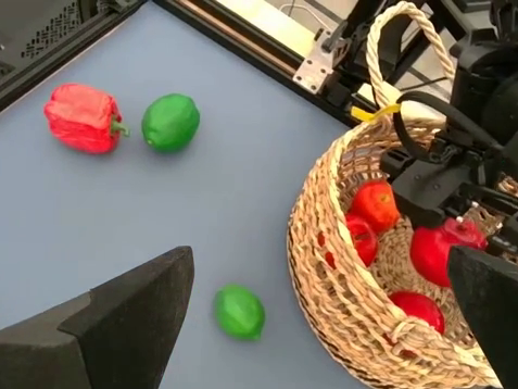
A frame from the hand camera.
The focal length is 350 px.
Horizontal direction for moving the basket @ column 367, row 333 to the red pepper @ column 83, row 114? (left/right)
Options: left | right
left
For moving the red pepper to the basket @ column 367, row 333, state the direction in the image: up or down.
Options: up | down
down
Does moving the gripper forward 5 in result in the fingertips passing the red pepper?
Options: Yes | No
No
